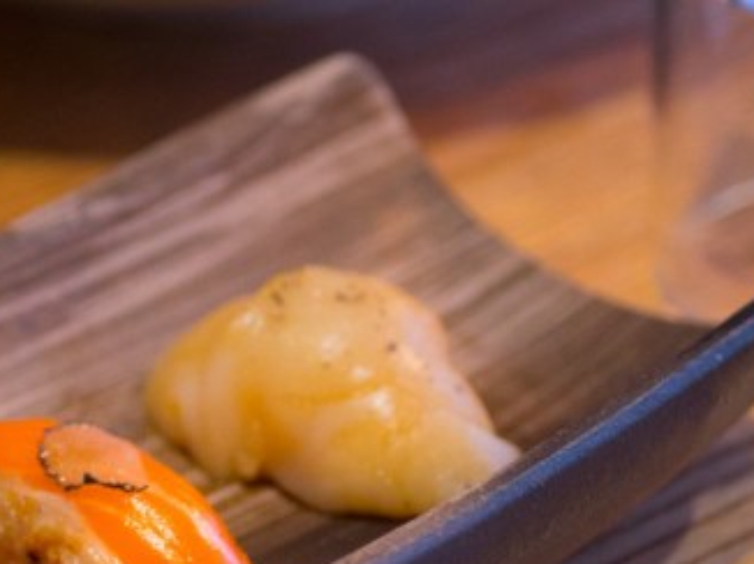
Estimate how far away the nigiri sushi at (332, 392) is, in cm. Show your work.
Edge pixels: (145, 406), (485, 406)
Actual size: about 5.3 cm
Apparent size = 485 - 145 = 340 px
Focal length: about 6420 px
Depth = focal length * actual size / apparent size = 6420 * 5.3 / 340 = 100.1 cm
